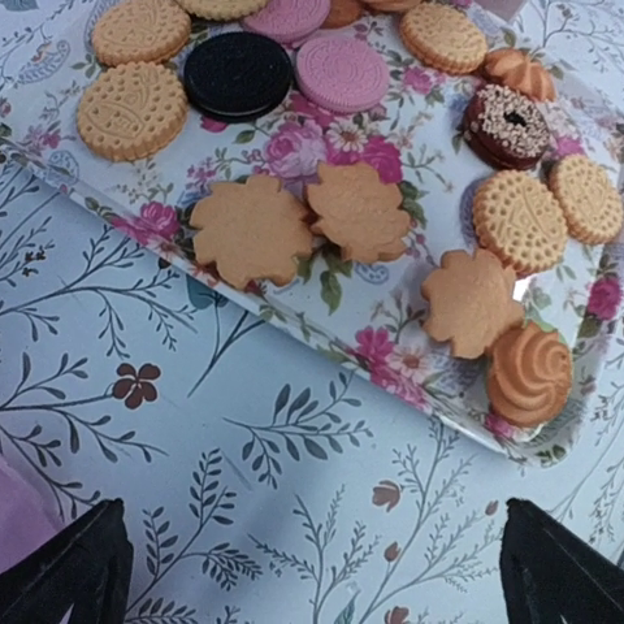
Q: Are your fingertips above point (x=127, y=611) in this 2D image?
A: Yes
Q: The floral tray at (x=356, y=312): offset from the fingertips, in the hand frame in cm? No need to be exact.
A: Right 2 centimetres, up 1 centimetre and forward 9 centimetres
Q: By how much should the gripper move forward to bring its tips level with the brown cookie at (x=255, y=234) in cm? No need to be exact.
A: 9 centimetres
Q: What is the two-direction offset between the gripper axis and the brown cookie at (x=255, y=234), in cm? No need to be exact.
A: Left 2 centimetres, up 4 centimetres
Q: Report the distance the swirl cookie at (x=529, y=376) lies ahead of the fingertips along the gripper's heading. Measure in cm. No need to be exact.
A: 6 centimetres
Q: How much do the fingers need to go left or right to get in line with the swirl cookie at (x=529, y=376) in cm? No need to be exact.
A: Right 8 centimetres
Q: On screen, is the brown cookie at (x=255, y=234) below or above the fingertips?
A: Above
